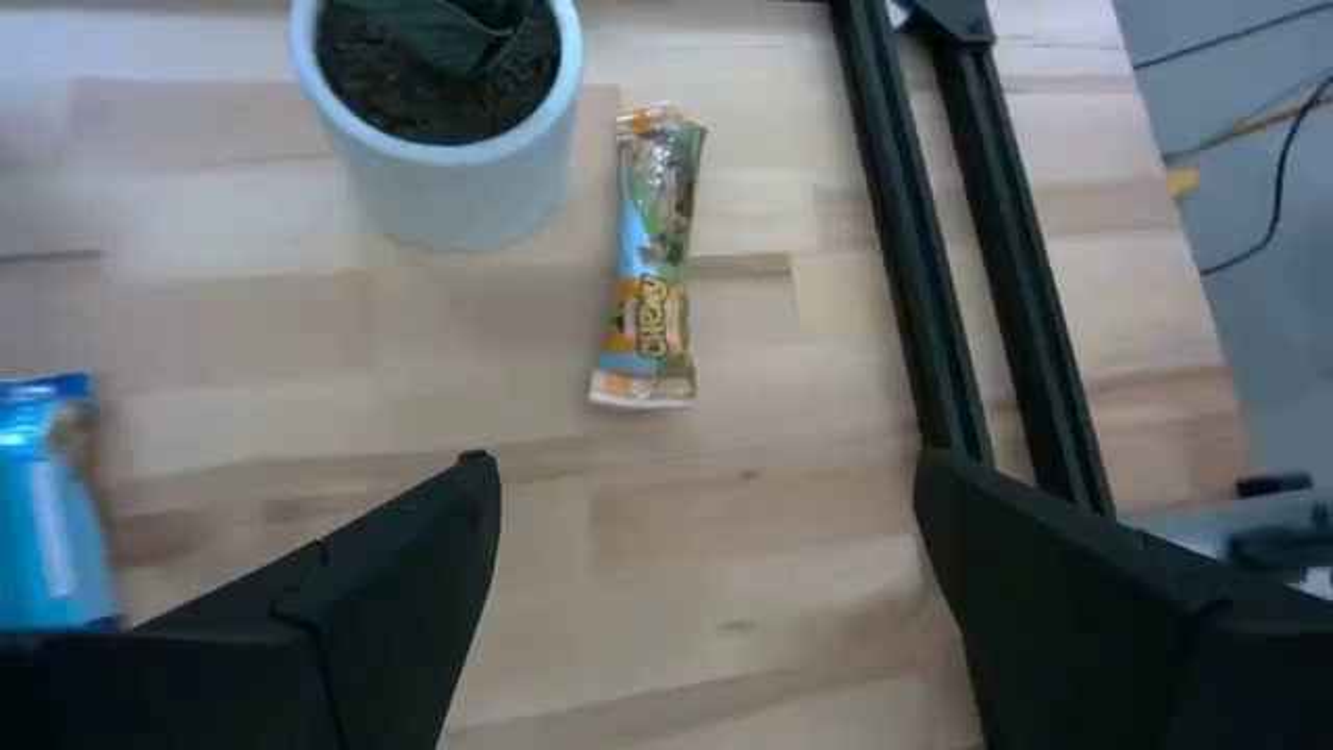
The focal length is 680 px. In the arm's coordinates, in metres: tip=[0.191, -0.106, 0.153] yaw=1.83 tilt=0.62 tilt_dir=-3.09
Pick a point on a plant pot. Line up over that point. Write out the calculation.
Plant pot: pixel (434, 84)
Spot straight below the gripper: (625, 521)
Gap right in the picture ≈ -0.074 m
Gap up in the picture ≈ 0.140 m
Picture right, in the arm's axes = (cos(yaw), sin(yaw)) = (cos(1.83), sin(1.83)) = (-0.256, 0.967)
Picture up, in the arm's axes = (-sin(yaw), cos(yaw)) = (-0.967, -0.256)
Move = gap right * picture right + gap up * picture up = -0.074 * (-0.256, 0.967) + 0.140 * (-0.967, -0.256) = (-0.116, -0.107) m
Target = tip + move = (0.191, -0.106) + (-0.116, -0.107) = (0.075, -0.213) m
Distance to move = sqrt((-0.116)^2 + (-0.107)^2) = 0.158 m
Lined up before moving (within 0.02 m)? 0.158 >= 0.02, so no
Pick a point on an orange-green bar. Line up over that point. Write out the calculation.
Orange-green bar: pixel (657, 263)
Spot straight below the gripper: (625, 521)
Gap right in the picture ≈ 0.009 m
Gap up in the picture ≈ 0.103 m
Picture right, in the arm's axes = (cos(yaw), sin(yaw)) = (cos(1.83), sin(1.83)) = (-0.256, 0.967)
Picture up, in the arm's axes = (-sin(yaw), cos(yaw)) = (-0.967, -0.256)
Move = gap right * picture right + gap up * picture up = 0.009 * (-0.256, 0.967) + 0.103 * (-0.967, -0.256) = (-0.102, -0.018) m
Target = tip + move = (0.191, -0.106) + (-0.102, -0.018) = (0.089, -0.124) m
Distance to move = sqrt((-0.102)^2 + (-0.018)^2) = 0.104 m
Lined up before moving (within 0.02 m)? 0.104 >= 0.02, so no
